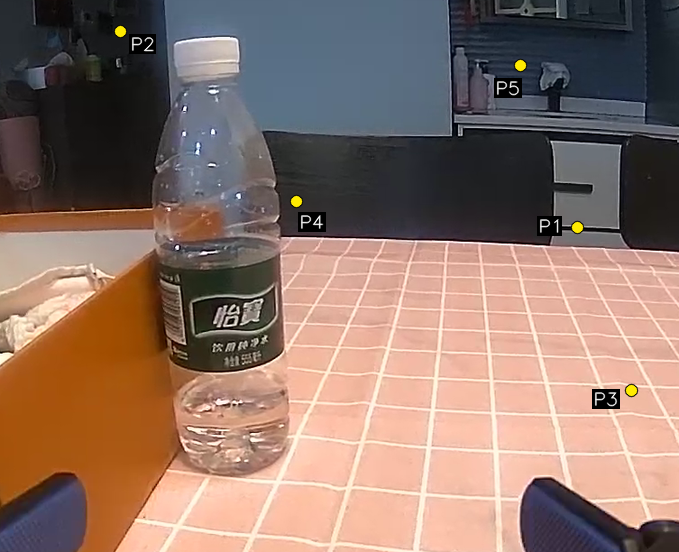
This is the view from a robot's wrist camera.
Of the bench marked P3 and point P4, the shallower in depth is the bench marked P3.
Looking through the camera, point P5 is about 245.7 cm away.
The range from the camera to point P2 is 391.3 cm.
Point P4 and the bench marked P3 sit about 55.2 cm from each other.
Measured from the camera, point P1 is 212.3 cm away.
